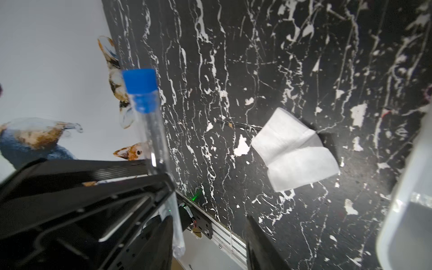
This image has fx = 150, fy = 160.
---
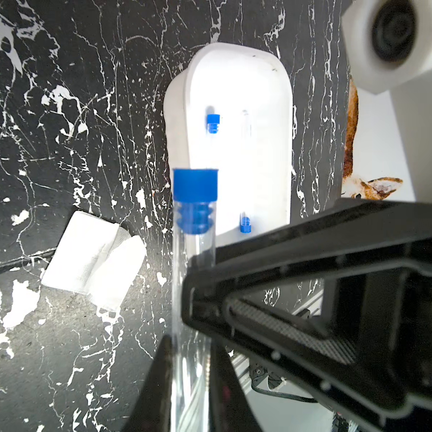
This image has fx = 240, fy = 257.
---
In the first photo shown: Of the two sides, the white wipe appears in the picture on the right.
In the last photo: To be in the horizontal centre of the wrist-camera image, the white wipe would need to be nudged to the right.
